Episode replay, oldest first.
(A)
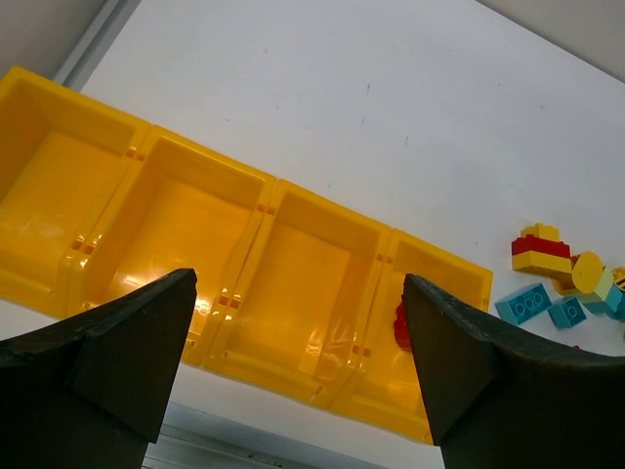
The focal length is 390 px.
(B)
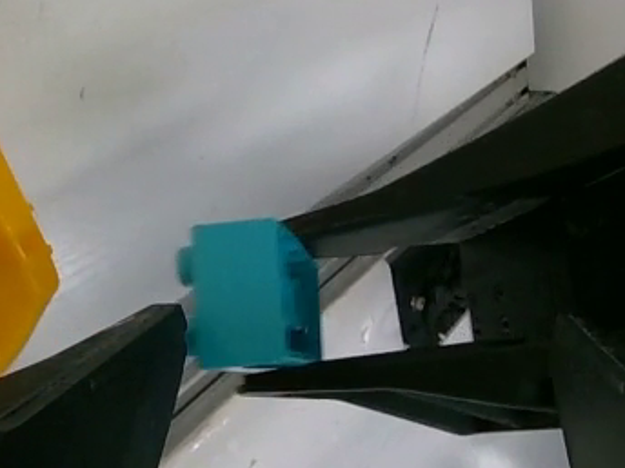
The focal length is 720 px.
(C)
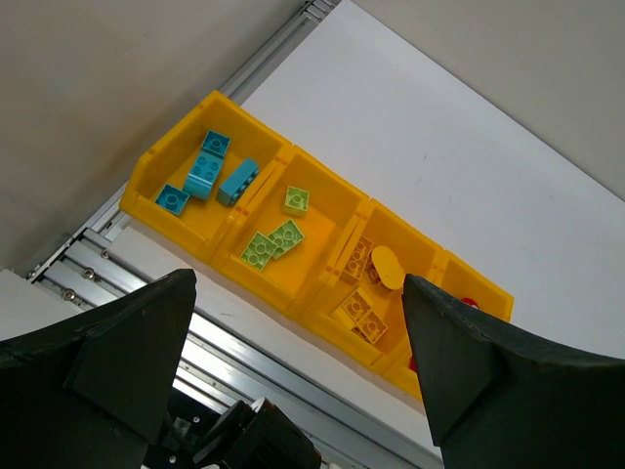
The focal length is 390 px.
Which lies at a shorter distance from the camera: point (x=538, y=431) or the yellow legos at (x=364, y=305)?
Point (x=538, y=431) is closer.
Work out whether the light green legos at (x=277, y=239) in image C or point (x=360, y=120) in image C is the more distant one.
It would be point (x=360, y=120) in image C.
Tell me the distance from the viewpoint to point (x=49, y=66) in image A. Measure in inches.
Looks like 16.5 in.
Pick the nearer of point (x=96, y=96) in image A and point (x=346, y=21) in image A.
The closer one is point (x=96, y=96) in image A.
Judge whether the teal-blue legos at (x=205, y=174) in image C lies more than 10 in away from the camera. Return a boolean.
True
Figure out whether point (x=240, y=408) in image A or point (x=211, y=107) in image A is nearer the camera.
Point (x=240, y=408) in image A is nearer the lens.
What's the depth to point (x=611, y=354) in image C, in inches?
The depth is 25.4 in.
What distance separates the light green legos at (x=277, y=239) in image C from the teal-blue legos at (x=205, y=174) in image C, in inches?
Estimated: 4.7 in.
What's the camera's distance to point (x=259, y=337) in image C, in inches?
Point (x=259, y=337) in image C sits about 17.8 in away.
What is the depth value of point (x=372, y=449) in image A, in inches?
Close to 15.4 in.
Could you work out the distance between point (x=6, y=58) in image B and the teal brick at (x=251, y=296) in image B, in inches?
Around 7.0 in, point to point.
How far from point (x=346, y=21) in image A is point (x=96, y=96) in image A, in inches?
I get 13.4 in.
